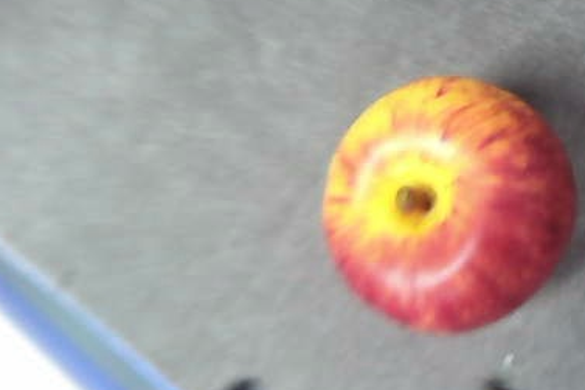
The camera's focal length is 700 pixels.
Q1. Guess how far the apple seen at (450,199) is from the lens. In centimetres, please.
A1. 18.9 cm

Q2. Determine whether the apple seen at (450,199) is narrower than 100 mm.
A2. Yes

